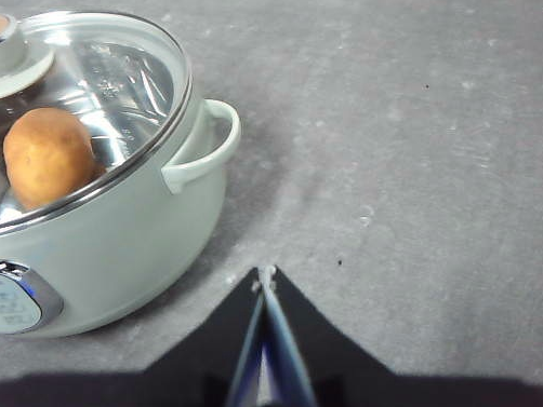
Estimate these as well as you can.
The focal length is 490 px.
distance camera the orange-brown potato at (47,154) approx. 346mm
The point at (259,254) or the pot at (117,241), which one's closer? the pot at (117,241)
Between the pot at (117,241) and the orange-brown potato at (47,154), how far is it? approx. 99mm
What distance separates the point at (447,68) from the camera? approx. 524mm
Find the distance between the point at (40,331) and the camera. approx. 328mm
